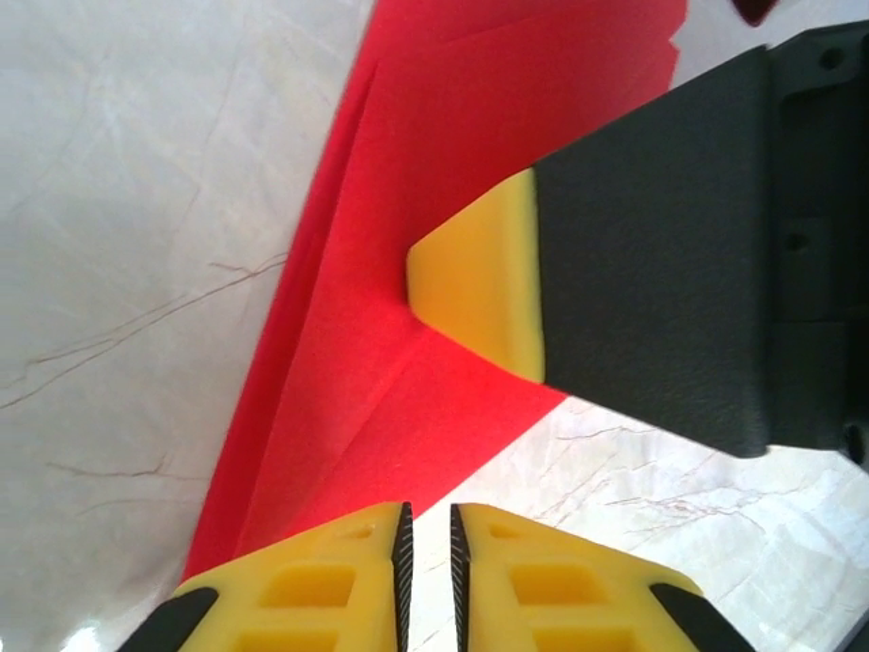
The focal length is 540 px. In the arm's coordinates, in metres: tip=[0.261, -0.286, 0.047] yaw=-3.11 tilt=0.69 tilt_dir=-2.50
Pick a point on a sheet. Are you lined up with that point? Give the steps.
Sheet: at (367, 367)
Going straight down, the gripper lands at: (354, 479)
Error right in the image ≈ 0.003 m
Error up in the image ≈ 0.025 m
Image right, in the arm's axes = (cos(yaw), sin(yaw)) = (cos(-3.11), sin(-3.11)) = (-1.000, -0.032)
Image up, in the arm's axes = (-sin(yaw), cos(yaw)) = (0.032, -1.000)
Move = error right × image right + error up × image up = 0.003 × (-1.000, -0.032) + 0.025 × (0.032, -1.000) = (-0.002, -0.025) m
Goal = tip + move = (0.261, -0.286) + (-0.002, -0.025) = (0.259, -0.311) m
Length of the move = √((-0.002)² + (-0.025)²) = 0.025 m
Lined up (within 0.02 m)? 0.025 ≥ 0.02, so no
